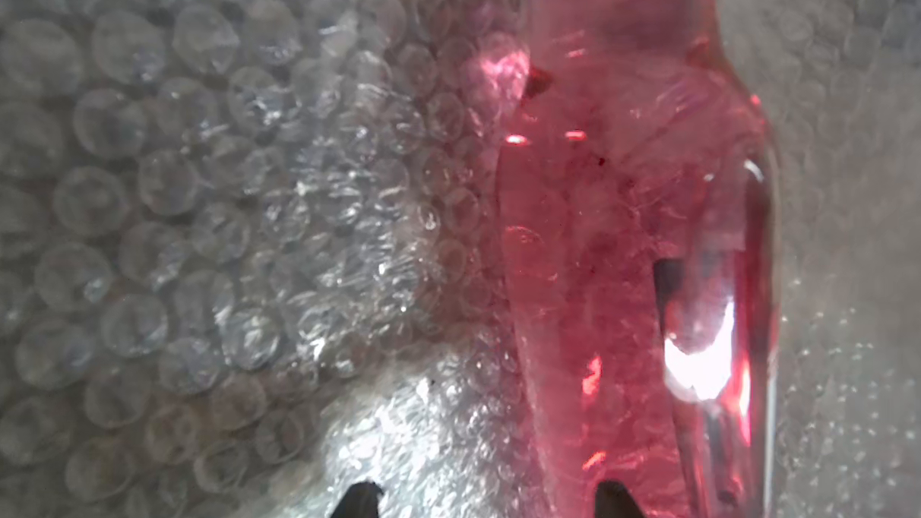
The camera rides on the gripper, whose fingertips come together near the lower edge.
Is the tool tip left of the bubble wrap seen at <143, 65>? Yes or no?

No.

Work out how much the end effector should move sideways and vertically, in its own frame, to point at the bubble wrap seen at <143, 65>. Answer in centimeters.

Left by 5.2cm and up by 7.3cm.

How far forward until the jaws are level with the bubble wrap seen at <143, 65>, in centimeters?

1.8cm.

